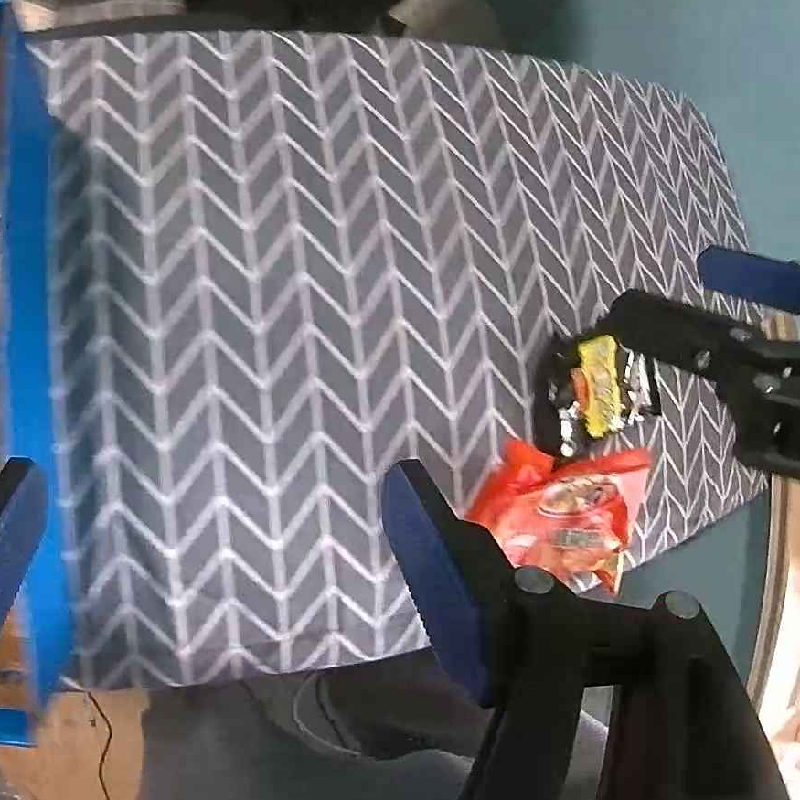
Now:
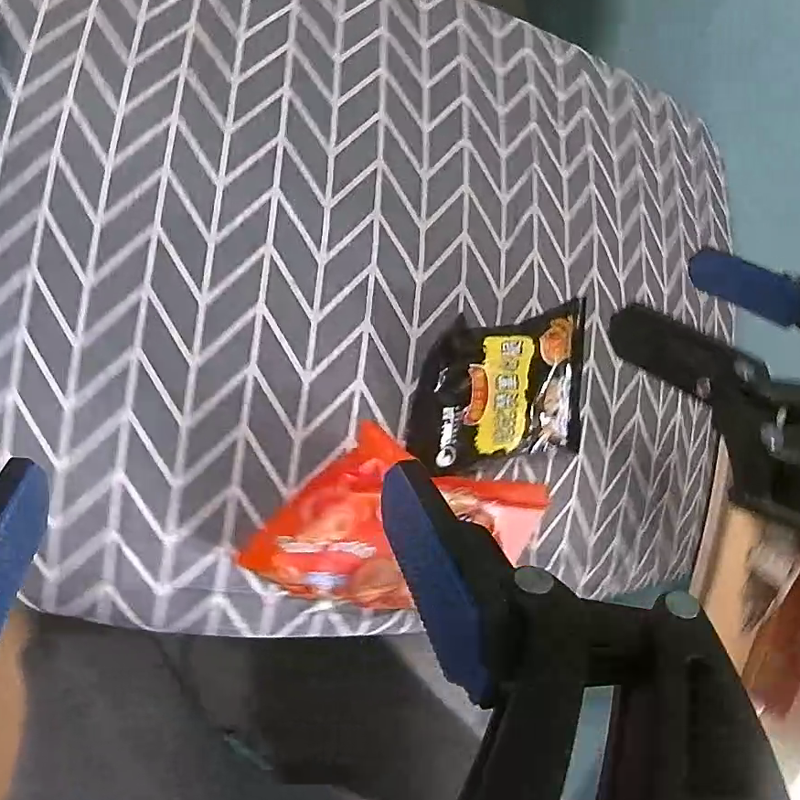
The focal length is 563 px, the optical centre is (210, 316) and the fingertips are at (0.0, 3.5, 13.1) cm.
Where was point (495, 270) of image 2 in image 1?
[566, 287]
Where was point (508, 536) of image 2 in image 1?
[629, 496]
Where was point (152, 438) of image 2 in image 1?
[346, 501]
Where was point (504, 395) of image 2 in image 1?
[600, 386]
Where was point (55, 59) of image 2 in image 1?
[172, 189]
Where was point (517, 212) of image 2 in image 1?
[570, 232]
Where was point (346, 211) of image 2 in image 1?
[448, 271]
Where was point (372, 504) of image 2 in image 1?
[531, 502]
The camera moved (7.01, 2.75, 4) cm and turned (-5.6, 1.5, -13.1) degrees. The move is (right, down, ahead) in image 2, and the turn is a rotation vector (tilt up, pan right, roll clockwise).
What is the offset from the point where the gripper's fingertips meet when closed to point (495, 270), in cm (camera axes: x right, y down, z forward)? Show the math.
Same point in image 1: (566, 287)
Lens distortion: too large to triangulate
Depth: about 27.9 cm
Right of the camera: about 15.5 cm
Down from the camera: about -2.5 cm
Offset = (right, down, depth) - fingertips = (15.5, -2.5, 27.9) - (0.0, 3.5, 13.1) = (15.5, -6.0, 14.8) cm
Between the fingers? no
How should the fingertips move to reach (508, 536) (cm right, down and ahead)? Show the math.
Same point in image 1: (629, 496)
Lens distortion: too large to triangulate
Depth: about 23.5 cm
Right of the camera: about 14.8 cm
Down from the camera: about 10.9 cm
Offset = (right, down, depth) - fingertips = (14.8, 10.9, 23.5) - (0.0, 3.5, 13.1) = (14.8, 7.4, 10.4) cm
Between the fingers? no
